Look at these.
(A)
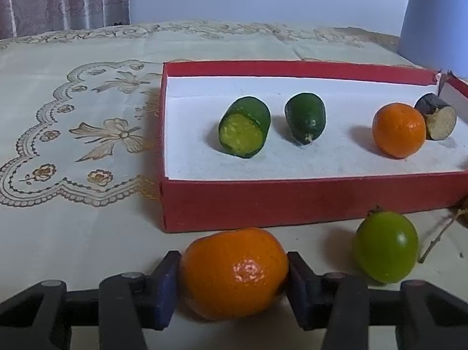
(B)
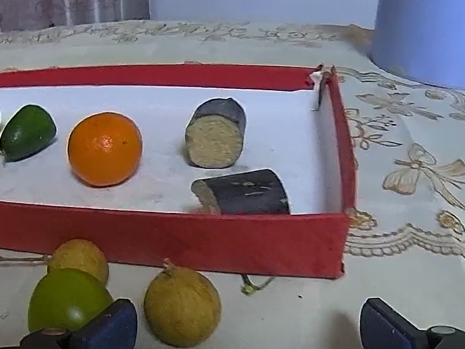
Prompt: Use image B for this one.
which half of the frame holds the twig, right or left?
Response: left

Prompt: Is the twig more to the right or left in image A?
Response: right

